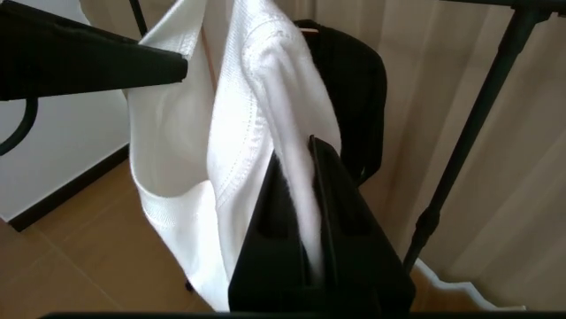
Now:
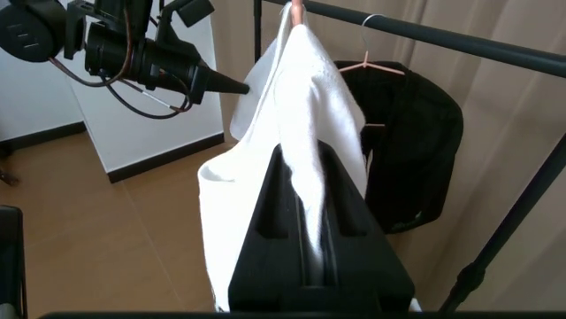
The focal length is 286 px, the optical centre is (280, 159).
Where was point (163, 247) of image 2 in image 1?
[108, 283]
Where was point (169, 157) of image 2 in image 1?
[83, 181]
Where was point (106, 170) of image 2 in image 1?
[5, 219]
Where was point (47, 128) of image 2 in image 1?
out of view
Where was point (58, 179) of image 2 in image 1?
out of view
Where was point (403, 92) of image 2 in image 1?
[320, 52]
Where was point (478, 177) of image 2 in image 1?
[404, 117]
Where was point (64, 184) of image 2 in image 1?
out of view
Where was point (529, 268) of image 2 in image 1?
[461, 186]
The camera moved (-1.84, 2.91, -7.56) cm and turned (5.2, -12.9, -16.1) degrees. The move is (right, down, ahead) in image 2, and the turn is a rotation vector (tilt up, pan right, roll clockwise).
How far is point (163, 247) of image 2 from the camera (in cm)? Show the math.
In image 1: (108, 283)
Lens distortion: small
Without the rotation = (108, 283) rotated by (-5.2, 12.9, 16.1) degrees = (154, 258)
Parallax in y = 258 − 247 = 11 px
Pixels from centre = 258 − 159 = 99 px
Depth = (focal length × move down − pixels from centre × move ahead) ÷ parallax = (286 × 2.91 − 99 × (-7.56)) ÷ 11 = (832.26 − (-748.44)) ÷ 11 = 1580.7 ÷ 11 = 143.7 cm
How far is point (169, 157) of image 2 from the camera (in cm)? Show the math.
In image 1: (83, 181)
Lens distortion: small
Without the rotation = (83, 181) rotated by (-5.2, 12.9, 16.1) degrees = (163, 162)
Parallax in x = 163 − 169 = -6 px, too small to triangulate
Estimated depth ≈ 198.6 cm
